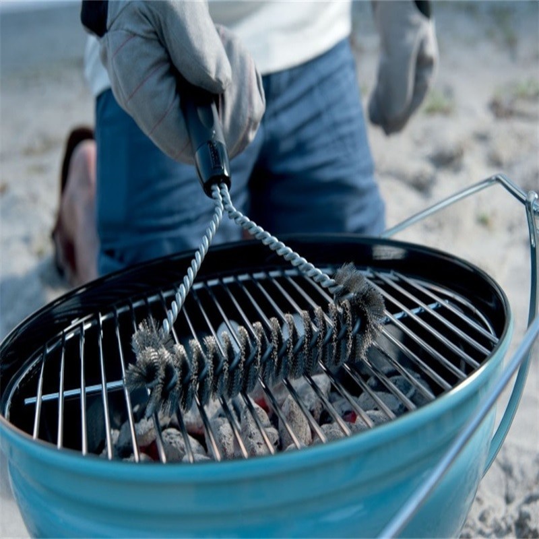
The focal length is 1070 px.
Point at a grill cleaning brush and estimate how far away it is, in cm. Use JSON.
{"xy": [255, 341], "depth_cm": 85.9}
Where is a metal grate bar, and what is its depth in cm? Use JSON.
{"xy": [126, 391], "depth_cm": 82.6}
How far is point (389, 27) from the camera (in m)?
1.28
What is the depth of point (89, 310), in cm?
94.6
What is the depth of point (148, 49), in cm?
90.3
